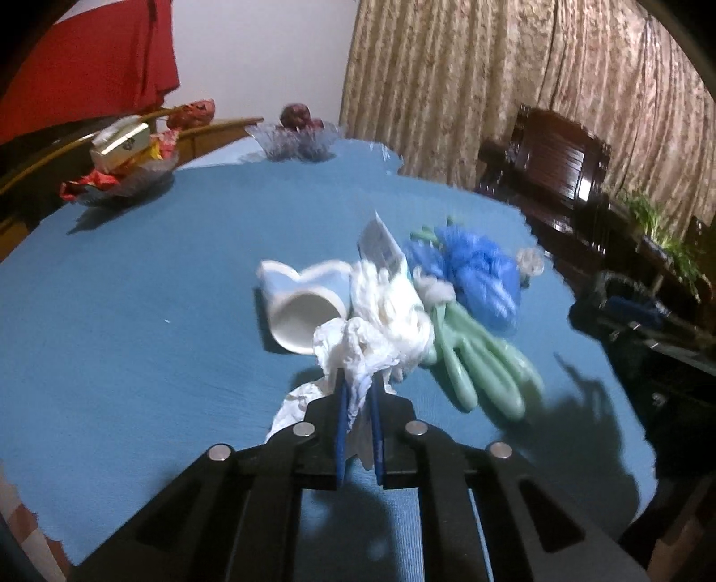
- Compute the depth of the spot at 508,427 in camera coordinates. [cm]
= 15.7
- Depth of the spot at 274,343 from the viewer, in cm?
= 19.3
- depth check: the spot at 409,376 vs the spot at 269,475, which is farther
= spot at 409,376
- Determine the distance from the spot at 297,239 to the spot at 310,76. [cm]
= 219.2
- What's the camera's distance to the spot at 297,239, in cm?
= 30.6
